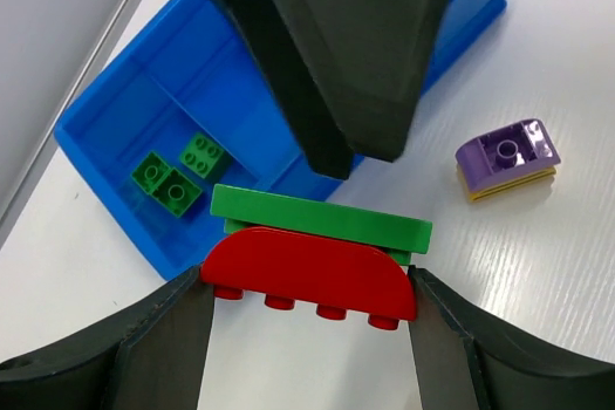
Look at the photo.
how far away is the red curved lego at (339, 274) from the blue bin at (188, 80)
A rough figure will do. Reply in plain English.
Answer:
Estimated: 36 cm.
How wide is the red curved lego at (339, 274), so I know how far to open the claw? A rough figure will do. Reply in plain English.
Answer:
2 cm
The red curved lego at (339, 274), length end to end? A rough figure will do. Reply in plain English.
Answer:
Estimated 6 cm.
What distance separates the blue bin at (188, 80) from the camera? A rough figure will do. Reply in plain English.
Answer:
It's 43 cm away.
